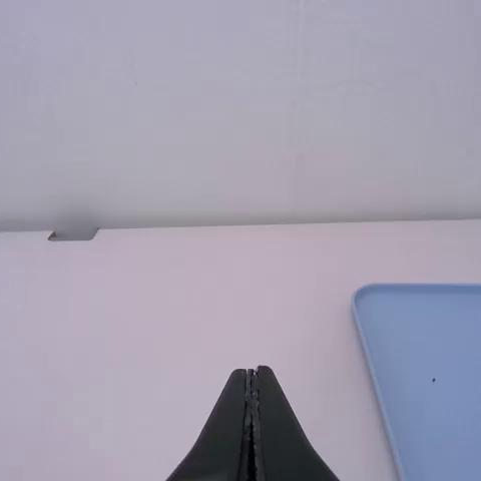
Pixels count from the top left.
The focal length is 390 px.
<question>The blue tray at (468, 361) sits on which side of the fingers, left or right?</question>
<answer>Right</answer>
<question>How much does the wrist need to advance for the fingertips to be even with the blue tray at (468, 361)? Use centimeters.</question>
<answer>20.1 cm</answer>
